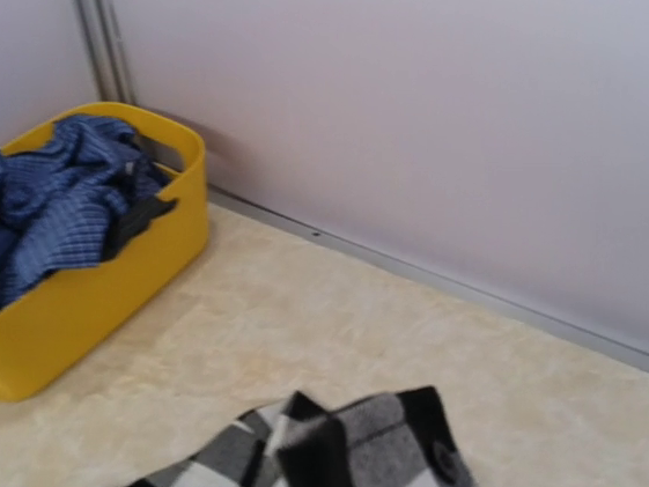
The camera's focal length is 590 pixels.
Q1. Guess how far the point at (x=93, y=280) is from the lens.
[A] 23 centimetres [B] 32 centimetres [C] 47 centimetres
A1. C

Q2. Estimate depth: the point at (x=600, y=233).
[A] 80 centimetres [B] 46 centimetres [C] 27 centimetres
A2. B

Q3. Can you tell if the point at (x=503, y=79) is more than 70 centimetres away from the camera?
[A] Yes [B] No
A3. B

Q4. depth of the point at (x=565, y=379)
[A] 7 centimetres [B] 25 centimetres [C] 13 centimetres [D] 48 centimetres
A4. D

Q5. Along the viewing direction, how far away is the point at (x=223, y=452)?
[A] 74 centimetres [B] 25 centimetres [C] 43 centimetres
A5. C

